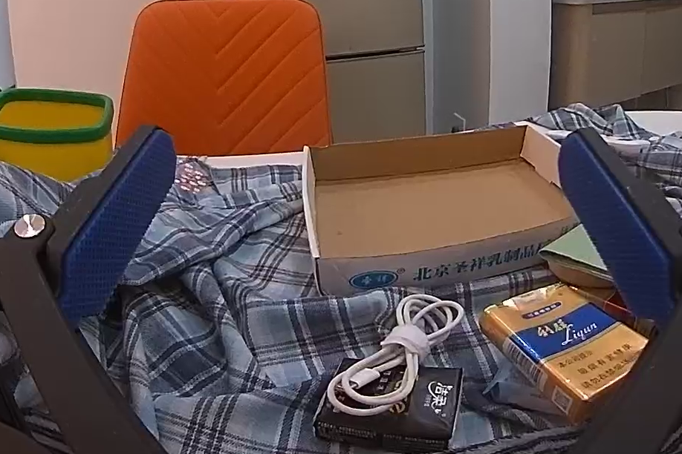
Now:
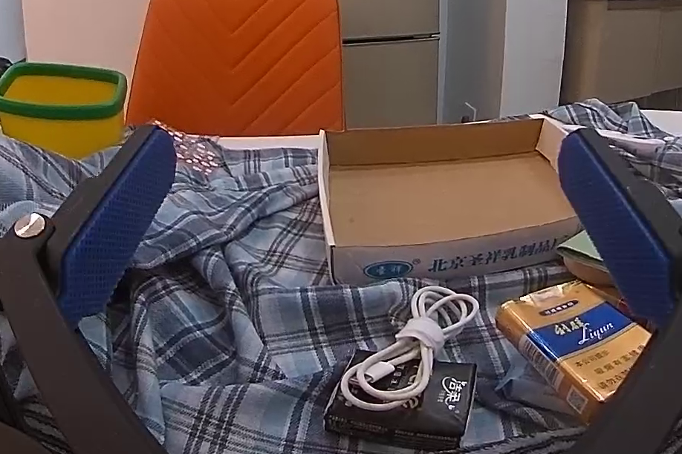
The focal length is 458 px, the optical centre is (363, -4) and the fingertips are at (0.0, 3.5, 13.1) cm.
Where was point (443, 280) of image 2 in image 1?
[429, 287]
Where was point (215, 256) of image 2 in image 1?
[203, 272]
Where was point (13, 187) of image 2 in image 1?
[3, 207]
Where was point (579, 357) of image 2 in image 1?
[562, 358]
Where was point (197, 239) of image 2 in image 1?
[185, 255]
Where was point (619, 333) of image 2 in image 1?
[604, 333]
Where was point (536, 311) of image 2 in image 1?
[519, 315]
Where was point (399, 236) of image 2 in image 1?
[384, 246]
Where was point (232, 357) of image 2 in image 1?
[223, 369]
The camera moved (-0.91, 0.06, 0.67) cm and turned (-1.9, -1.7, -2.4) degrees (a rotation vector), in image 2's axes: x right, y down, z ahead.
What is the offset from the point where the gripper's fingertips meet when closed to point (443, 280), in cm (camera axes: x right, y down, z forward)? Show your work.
Match in image 1: (429, 287)
Lens distortion: too large to triangulate
Depth ≈ 24.8 cm
Right of the camera ≈ 5.1 cm
Down from the camera ≈ 18.1 cm
From the fingertips = (right, down, depth) - fingertips = (5.1, 18.1, 24.8) - (0.0, 3.5, 13.1) = (5.1, 14.6, 11.7) cm
Is that point where the fingertips would close? no
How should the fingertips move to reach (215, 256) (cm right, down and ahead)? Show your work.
Match in image 1: (203, 272)
Lens distortion: too large to triangulate
Depth ≈ 25.2 cm
Right of the camera ≈ -9.7 cm
Down from the camera ≈ 16.9 cm
From the fingertips = (right, down, depth) - fingertips = (-9.7, 16.9, 25.2) - (0.0, 3.5, 13.1) = (-9.7, 13.4, 12.1) cm
Is that point where the fingertips would close? no
